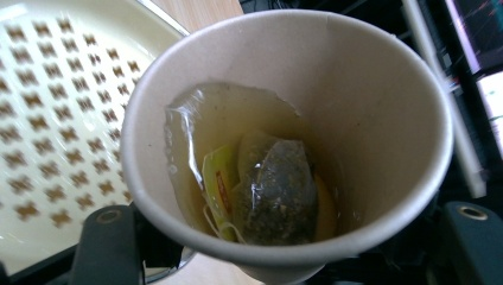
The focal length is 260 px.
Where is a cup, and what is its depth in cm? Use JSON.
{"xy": [357, 83], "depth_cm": 9.2}
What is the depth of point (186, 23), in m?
0.322
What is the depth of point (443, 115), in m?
0.064
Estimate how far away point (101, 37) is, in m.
0.149
